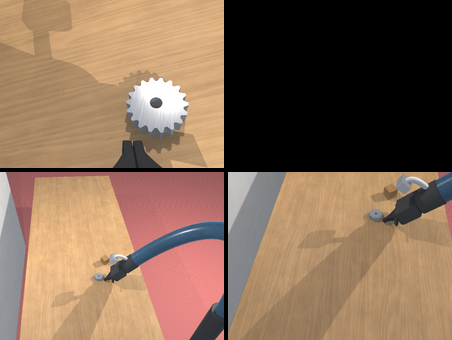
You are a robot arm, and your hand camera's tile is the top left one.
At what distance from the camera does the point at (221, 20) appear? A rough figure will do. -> 0.16 metres
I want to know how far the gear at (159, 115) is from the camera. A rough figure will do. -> 0.11 metres
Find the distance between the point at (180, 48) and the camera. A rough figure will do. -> 0.15 metres
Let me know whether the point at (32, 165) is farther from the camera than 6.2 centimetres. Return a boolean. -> true
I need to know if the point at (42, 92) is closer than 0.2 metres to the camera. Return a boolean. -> true
